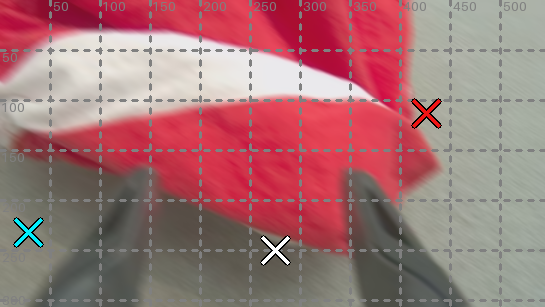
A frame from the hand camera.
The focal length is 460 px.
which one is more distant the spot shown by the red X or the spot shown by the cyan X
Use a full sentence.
Of the spot shown by the red X and the spot shown by the cyan X, the more distant from the viewpoint is the spot shown by the red X.

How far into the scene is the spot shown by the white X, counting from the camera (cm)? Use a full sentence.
Looking through the camera, the spot shown by the white X is about 20.6 centimetres away.

